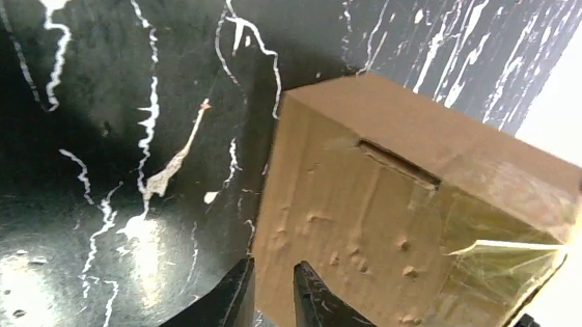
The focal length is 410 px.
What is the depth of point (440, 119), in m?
0.153
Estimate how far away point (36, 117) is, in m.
0.089
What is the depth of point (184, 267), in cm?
16.1
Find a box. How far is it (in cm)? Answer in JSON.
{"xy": [430, 218], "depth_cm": 12.6}
